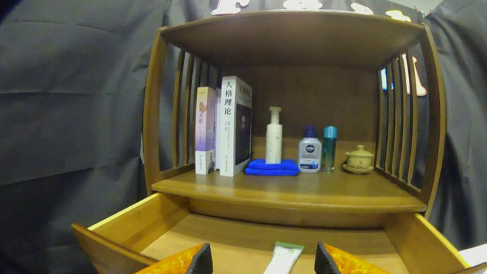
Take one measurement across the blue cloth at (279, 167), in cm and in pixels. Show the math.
Real size: about 12.2 cm
Edges: (246, 167), (298, 167)
Size in pixels = 298 - 246 = 52 px
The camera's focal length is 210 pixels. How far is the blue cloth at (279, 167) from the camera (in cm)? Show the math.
Depth = focal length * real size / size in pixels = 210 * 12.2 / 52 = 49.3 cm
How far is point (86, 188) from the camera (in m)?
0.612
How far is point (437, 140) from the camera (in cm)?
26.3
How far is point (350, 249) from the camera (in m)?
0.347
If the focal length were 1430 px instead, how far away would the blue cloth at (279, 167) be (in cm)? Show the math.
Depth = focal length * real size / size in pixels = 1430 * 12.2 / 52 = 335.5 cm
